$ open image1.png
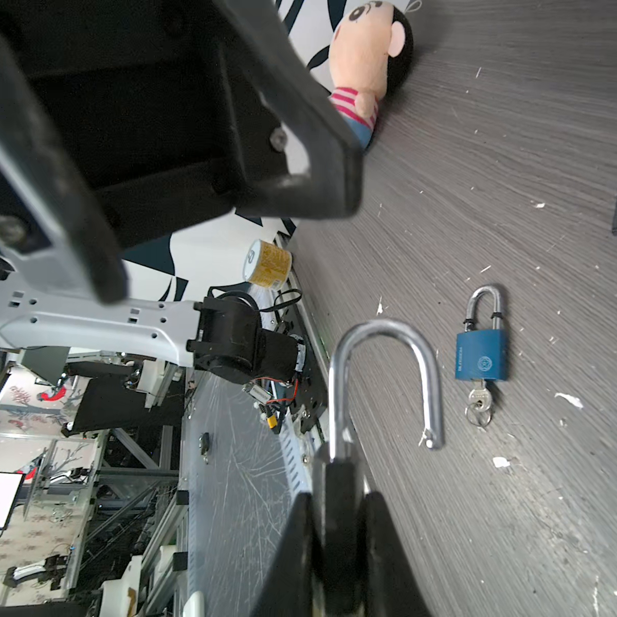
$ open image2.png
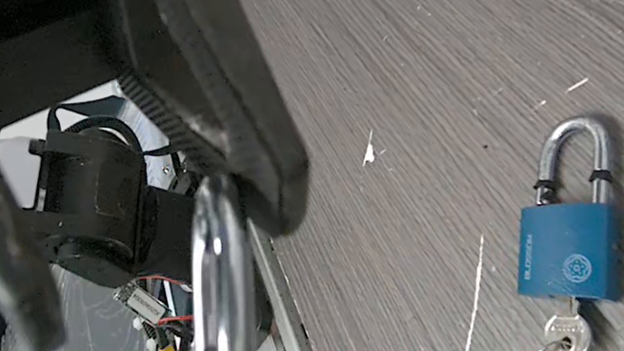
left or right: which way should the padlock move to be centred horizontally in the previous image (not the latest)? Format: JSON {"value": "left"}
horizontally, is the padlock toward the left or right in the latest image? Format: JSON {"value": "right"}
